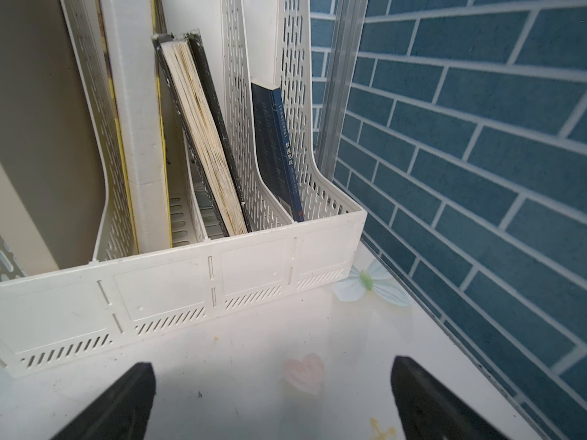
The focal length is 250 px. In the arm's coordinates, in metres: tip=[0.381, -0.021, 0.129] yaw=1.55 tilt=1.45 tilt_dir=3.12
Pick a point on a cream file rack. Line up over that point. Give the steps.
Cream file rack: at (43, 319)
Where the gripper would land: below the picture
Error right in the picture ≈ -0.165 m
Error up in the picture ≈ 0.066 m
Picture right, in the arm's axes = (cos(yaw), sin(yaw)) = (cos(1.55), sin(1.55)) = (0.021, 1.000)
Picture up, in the arm's axes = (-sin(yaw), cos(yaw)) = (-1.000, 0.021)
Move = error right · picture right + error up · picture up = -0.165 · (0.021, 1.000) + 0.066 · (-1.000, 0.021) = (-0.069, -0.164) m
Target = tip + move = (0.381, -0.021) + (-0.069, -0.164) = (0.312, -0.185) m
Distance to move = √((-0.069)² + (-0.164)²) = 0.178 m
Lined up before the move (within 0.02 m)? 0.178 ≥ 0.02, so no
